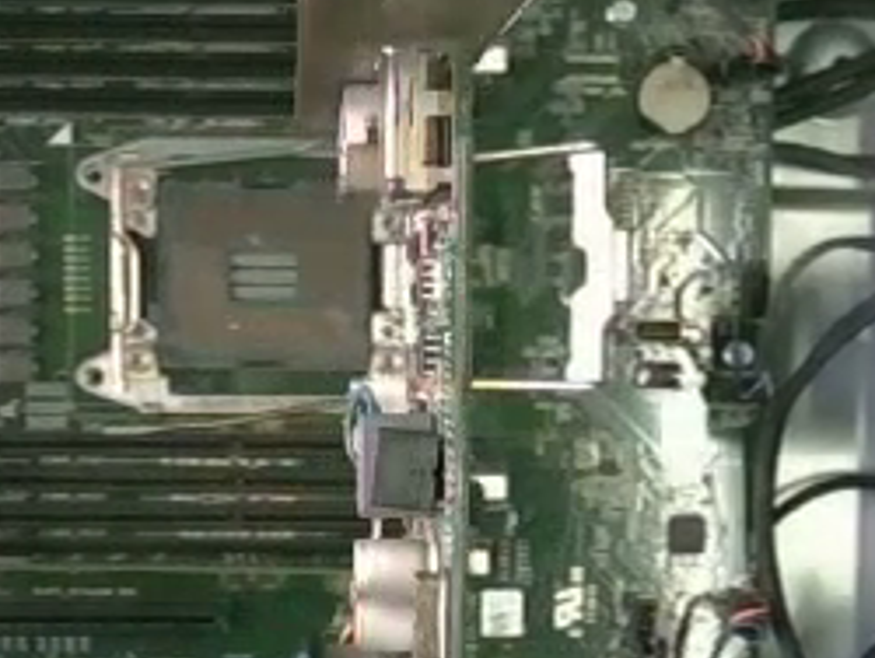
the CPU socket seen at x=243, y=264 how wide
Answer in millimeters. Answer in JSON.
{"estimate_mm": 74}

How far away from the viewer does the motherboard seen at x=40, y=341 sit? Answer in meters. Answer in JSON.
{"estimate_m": 0.382}

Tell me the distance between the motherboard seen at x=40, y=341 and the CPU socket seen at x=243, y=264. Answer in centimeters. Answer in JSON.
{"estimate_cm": 6.0}

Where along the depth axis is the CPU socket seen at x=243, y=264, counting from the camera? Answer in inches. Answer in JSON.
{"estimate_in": 15.0}

